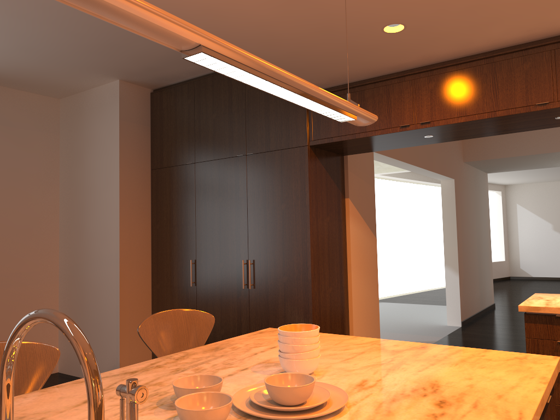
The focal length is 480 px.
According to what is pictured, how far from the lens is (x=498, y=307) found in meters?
9.33

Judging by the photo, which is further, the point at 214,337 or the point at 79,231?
the point at 79,231

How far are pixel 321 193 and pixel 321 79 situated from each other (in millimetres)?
959

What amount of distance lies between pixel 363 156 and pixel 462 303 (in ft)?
12.8

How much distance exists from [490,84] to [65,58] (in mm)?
3477

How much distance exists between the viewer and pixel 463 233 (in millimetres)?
7760

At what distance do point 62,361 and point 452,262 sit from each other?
554cm

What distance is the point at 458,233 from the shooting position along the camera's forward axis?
24.7ft

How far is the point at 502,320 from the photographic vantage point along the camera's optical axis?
780 cm

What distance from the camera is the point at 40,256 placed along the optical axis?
5150 millimetres

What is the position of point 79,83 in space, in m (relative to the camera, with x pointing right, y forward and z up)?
(-2.03, 4.92, 1.28)

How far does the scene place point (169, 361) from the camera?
1.80 metres

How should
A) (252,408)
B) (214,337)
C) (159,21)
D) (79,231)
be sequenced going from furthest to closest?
(79,231) > (214,337) > (252,408) > (159,21)

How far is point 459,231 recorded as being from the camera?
24.8 ft

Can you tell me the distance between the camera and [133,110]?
4.96 metres

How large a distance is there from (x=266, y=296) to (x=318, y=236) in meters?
0.69

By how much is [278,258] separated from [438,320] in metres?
4.88

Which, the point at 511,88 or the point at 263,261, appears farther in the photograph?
the point at 263,261

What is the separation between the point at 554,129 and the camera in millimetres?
7289

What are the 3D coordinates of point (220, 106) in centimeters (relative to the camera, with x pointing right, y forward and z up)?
(-56, 457, 97)

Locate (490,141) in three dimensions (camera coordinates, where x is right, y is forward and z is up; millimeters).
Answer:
(3381, 7797, 1103)

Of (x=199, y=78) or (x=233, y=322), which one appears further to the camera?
(x=199, y=78)

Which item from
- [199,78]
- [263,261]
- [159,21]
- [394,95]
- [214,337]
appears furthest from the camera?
[199,78]
